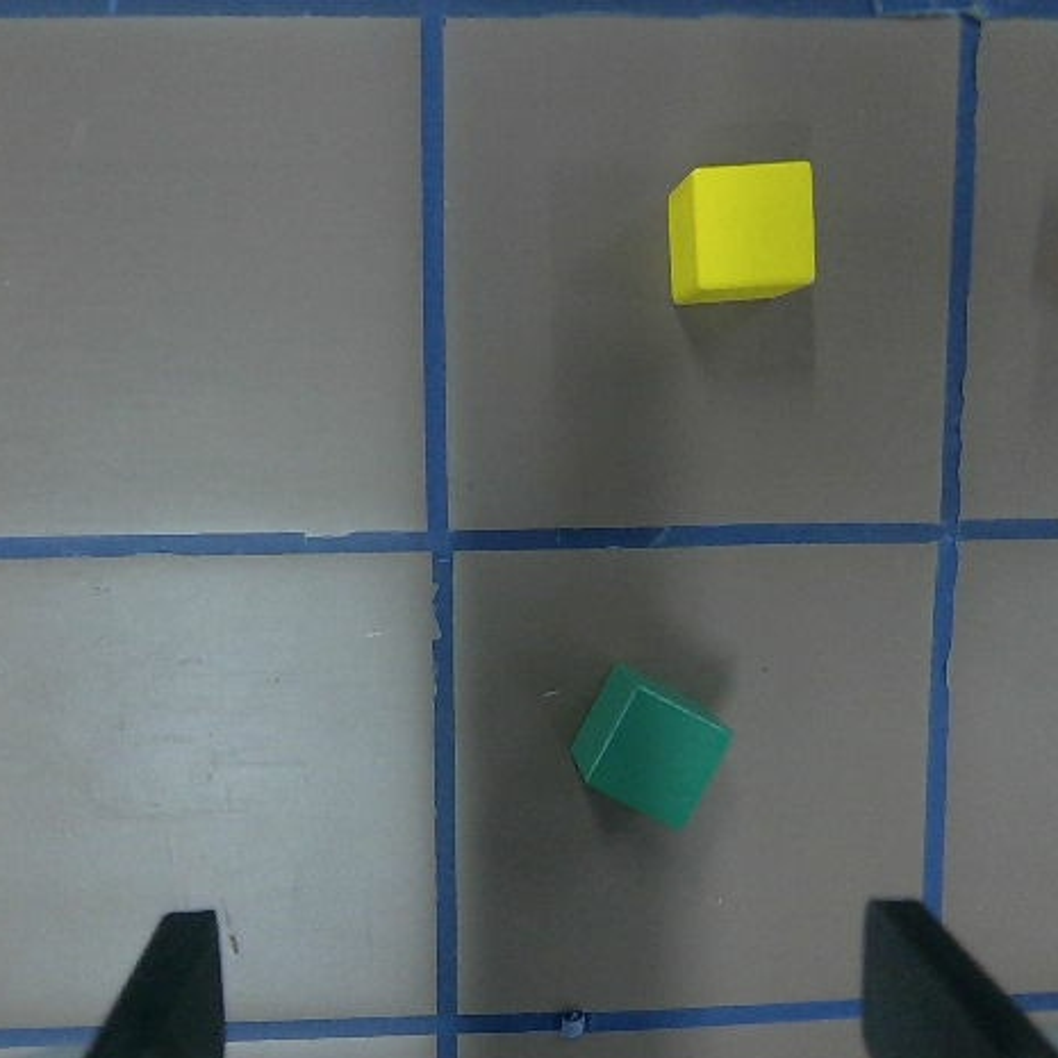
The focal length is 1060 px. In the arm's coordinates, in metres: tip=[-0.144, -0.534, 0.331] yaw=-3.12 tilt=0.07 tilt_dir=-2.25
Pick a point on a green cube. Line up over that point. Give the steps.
Green cube: at (651, 747)
Going straight down, the gripper lands at: (453, 629)
Offset right in the picture: about 0.083 m
Offset up in the picture: about -0.047 m
Picture right, in the arm's axes = (cos(yaw), sin(yaw)) = (cos(-3.12), sin(-3.12)) = (-1.000, -0.022)
Picture up, in the arm's axes = (-sin(yaw), cos(yaw)) = (0.022, -1.000)
Move = offset right * picture right + offset up * picture up = 0.083 * (-1.000, -0.022) + (-0.047) * (0.022, -1.000) = (-0.084, 0.045) m
Goal = tip + move = (-0.144, -0.534) + (-0.084, 0.045) = (-0.228, -0.489) m
Length of the move = sqrt((-0.084)^2 + 0.045^2) = 0.095 m
Lined up to begin with (within 0.02 m)? 0.095 >= 0.02, so no
